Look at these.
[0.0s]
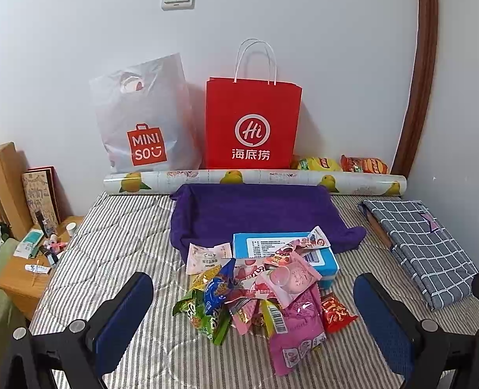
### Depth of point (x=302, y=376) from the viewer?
23.5 cm

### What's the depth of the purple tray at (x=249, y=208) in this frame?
55.3 cm

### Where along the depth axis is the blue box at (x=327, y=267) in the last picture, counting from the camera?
33.2 cm

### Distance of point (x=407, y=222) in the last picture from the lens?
48.9 cm

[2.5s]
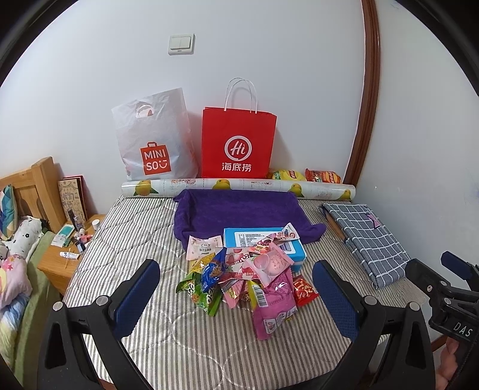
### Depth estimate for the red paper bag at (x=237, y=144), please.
54.7 cm

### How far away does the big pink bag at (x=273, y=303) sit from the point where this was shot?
24.3 cm

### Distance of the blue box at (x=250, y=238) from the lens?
36.1 cm

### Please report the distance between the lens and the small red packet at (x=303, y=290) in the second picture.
30.1 cm

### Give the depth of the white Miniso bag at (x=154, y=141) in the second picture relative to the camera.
47.5 cm

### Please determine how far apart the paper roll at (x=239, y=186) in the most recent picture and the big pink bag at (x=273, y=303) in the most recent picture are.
39.1 cm

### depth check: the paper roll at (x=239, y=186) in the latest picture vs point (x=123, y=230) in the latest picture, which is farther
The paper roll at (x=239, y=186) in the latest picture

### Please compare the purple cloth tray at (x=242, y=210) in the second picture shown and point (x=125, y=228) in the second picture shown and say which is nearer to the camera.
Point (x=125, y=228) in the second picture shown

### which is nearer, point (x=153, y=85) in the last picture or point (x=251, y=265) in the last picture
Point (x=251, y=265) in the last picture

